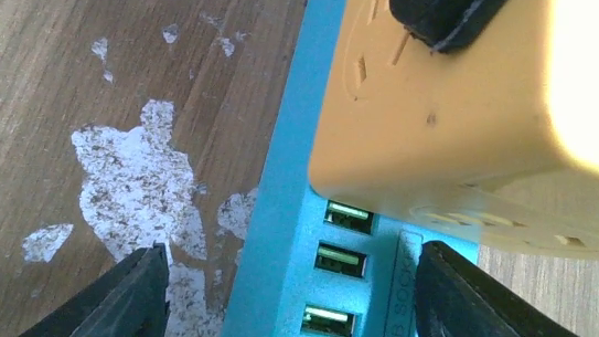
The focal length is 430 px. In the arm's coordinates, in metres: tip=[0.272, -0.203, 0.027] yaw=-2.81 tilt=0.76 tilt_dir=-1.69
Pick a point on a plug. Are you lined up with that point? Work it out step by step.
Plug: at (464, 114)
Where the gripper would land, going straight down: (288, 273)
Error right in the picture: about 0.000 m
Error up in the picture: about 0.024 m
Picture right, in the arm's axes = (cos(yaw), sin(yaw)) = (cos(-2.81), sin(-2.81)) = (-0.946, -0.326)
Picture up, in the arm's axes = (-sin(yaw), cos(yaw)) = (0.326, -0.946)
Move = error right * picture right + error up * picture up = 0.000 * (-0.946, -0.326) + 0.024 * (0.326, -0.946) = (0.008, -0.023) m
New position = tip + move = (0.272, -0.203) + (0.008, -0.023) = (0.280, -0.226) m
Distance to move = sqrt(0.008^2 + (-0.023)^2) = 0.024 m
Lined up (within 0.02 m)? 0.024 >= 0.02, so no
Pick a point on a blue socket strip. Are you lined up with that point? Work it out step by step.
Blue socket strip: at (298, 213)
Where the gripper would land, going straight down: (288, 273)
Error right in the picture: about -0.001 m
Error up in the picture: about 0.013 m
Picture right, in the arm's axes = (cos(yaw), sin(yaw)) = (cos(-2.81), sin(-2.81)) = (-0.946, -0.326)
Picture up, in the arm's axes = (-sin(yaw), cos(yaw)) = (0.326, -0.946)
Move = error right * picture right + error up * picture up = -0.001 * (-0.946, -0.326) + 0.013 * (0.326, -0.946) = (0.005, -0.012) m
New position = tip + move = (0.272, -0.203) + (0.005, -0.012) = (0.277, -0.215) m
Distance to move = sqrt(0.005^2 + (-0.012)^2) = 0.013 m
Lined up (within 0.02 m)? 0.013 < 0.02, so yes
